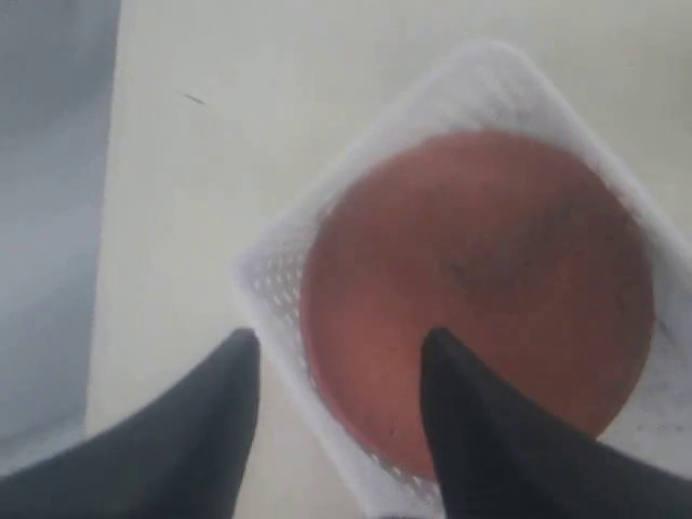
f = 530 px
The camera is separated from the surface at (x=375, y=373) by 8.7 inches.
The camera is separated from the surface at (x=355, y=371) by 8.8 inches.
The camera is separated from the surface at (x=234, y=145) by 12.9 inches.
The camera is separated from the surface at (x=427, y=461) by 8.6 inches.
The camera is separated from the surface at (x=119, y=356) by 15.3 inches.
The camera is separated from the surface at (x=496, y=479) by 2.8 inches.
